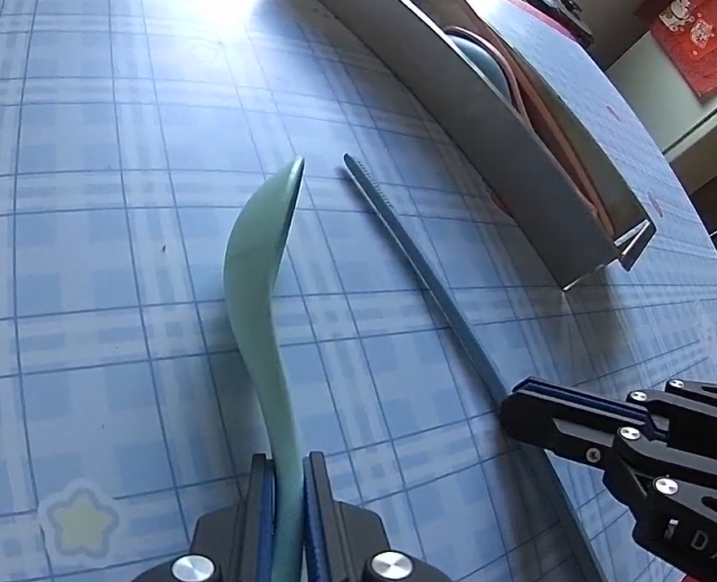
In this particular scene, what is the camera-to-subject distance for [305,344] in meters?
0.150

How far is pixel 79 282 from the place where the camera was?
4.77 inches

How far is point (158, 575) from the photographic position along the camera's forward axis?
6.6cm

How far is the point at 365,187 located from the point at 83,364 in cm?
12.8

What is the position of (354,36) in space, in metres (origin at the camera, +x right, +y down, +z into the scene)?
(0.002, -0.151, 0.271)

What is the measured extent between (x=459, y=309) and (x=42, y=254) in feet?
0.472

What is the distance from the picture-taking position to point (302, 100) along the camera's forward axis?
0.211 meters

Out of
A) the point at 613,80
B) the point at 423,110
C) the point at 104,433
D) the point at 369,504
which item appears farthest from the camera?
the point at 613,80

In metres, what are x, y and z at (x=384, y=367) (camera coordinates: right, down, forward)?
(0.009, 0.024, 0.161)

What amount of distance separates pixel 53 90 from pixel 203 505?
0.151 meters

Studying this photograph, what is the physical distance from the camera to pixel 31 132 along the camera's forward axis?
13.5 cm

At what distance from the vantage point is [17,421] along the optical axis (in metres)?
0.096

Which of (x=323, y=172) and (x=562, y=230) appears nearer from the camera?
(x=323, y=172)

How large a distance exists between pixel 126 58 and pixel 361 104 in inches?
4.36

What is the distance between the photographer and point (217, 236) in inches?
5.99

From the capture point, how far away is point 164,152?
158 mm

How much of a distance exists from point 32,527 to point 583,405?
0.555 feet

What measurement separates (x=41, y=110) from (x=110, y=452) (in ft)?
0.393

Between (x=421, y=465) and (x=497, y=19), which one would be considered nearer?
(x=421, y=465)

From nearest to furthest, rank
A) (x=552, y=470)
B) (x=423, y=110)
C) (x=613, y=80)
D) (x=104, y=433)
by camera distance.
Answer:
1. (x=104, y=433)
2. (x=552, y=470)
3. (x=423, y=110)
4. (x=613, y=80)

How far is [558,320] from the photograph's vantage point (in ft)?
0.759

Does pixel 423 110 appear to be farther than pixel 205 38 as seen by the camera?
Yes

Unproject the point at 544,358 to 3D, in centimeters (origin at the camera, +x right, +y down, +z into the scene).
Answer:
(8.3, 2.8, 21.1)
